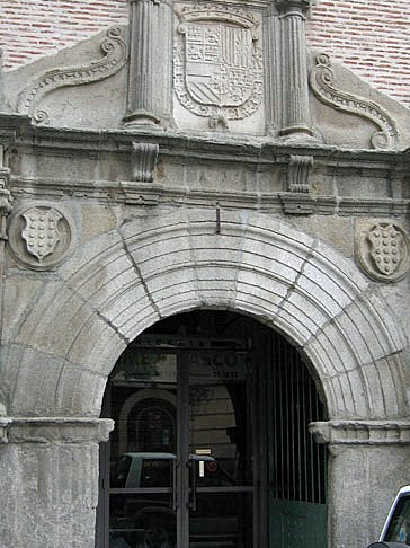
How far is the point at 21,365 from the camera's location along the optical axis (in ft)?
24.1

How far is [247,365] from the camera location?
9.56m

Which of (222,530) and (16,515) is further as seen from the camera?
(222,530)

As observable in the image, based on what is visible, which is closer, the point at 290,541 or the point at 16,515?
the point at 16,515

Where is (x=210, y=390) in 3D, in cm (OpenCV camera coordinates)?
(5, 118, 946)

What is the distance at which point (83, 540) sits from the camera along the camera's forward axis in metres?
7.21

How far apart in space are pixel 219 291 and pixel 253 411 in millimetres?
2084

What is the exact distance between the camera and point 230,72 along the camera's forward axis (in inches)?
328

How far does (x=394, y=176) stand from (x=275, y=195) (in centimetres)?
118

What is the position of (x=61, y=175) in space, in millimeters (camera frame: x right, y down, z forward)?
(-1188, -816, 7733)

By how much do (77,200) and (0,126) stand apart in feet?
2.83

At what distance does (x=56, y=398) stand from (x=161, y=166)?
6.99 feet

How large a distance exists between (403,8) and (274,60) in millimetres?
1505

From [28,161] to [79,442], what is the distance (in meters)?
2.32

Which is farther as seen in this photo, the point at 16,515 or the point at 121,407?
the point at 121,407

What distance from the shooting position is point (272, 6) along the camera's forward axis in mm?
8583

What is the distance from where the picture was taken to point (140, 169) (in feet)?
25.6

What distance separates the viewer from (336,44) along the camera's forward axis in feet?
28.4

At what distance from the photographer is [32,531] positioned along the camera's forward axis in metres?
7.13

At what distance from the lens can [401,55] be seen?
8.82 meters

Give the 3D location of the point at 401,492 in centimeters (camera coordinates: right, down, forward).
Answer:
(108, 120, 514)
